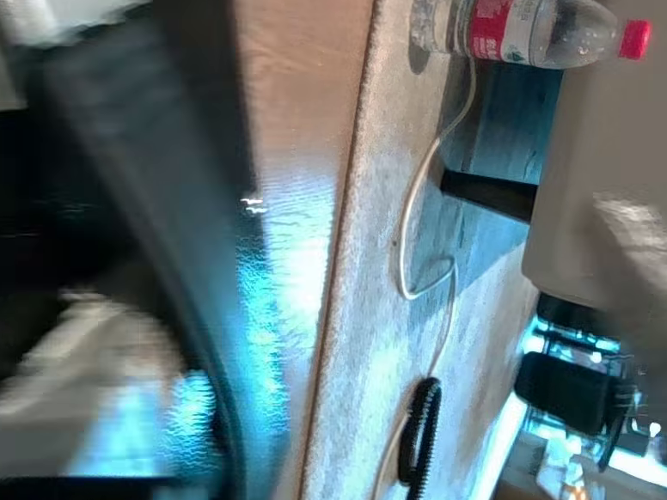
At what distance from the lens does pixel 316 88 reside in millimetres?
338

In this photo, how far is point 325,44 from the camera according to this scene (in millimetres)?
330

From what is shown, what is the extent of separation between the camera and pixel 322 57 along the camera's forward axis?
333 mm

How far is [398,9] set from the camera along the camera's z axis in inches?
15.19

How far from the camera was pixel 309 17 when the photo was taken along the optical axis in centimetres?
30.9

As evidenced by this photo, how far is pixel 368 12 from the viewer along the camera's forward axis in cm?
35.8

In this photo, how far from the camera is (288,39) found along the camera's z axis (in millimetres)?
300

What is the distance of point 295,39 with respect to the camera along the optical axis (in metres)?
0.30
